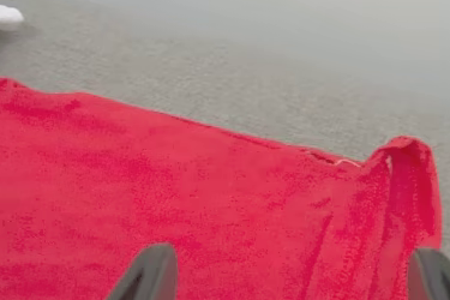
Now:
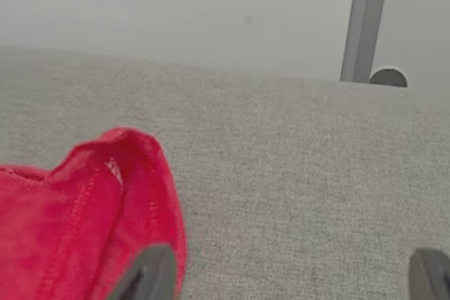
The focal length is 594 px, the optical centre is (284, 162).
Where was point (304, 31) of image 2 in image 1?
out of view
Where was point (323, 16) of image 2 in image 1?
out of view
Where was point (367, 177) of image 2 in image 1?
out of view
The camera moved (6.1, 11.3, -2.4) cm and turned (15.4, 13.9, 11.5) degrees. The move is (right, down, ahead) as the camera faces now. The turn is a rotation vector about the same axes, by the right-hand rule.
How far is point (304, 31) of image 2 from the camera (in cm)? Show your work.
Same point in image 1: out of view, so can't triangulate
Depth by eye ≈ 58.7 cm
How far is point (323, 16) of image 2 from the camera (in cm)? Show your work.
Same point in image 1: out of view, so can't triangulate
Depth by eye ≈ 57.7 cm
